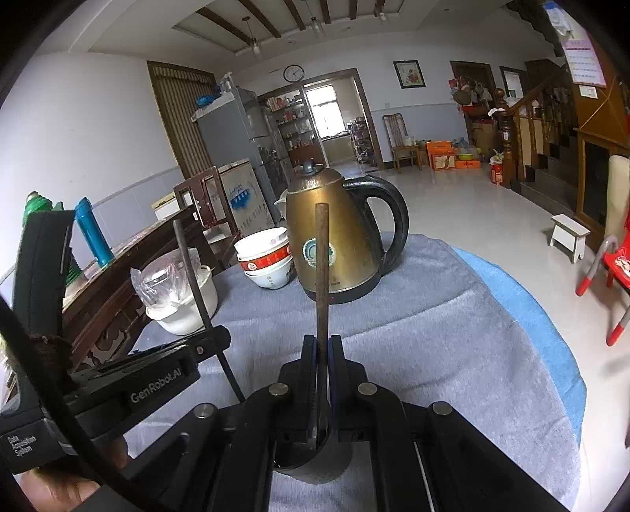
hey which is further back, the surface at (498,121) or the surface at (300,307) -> The surface at (498,121)
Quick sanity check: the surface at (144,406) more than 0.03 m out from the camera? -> Yep
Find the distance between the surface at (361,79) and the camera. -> Around 3.16 m
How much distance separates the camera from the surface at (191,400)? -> Around 0.31 m
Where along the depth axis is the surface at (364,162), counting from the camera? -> Around 4.35 m
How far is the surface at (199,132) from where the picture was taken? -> Around 2.34 m
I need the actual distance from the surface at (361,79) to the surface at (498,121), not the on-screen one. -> Around 2.61 m
